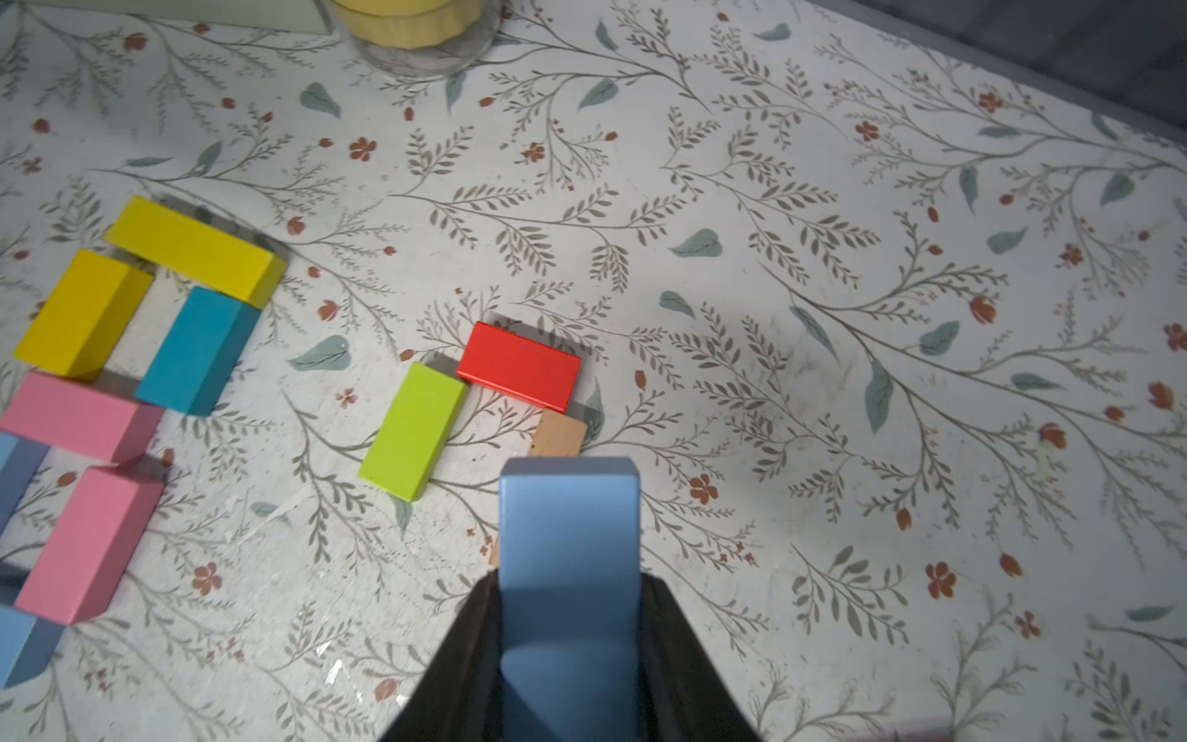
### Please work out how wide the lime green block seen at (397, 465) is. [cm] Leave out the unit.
3.2

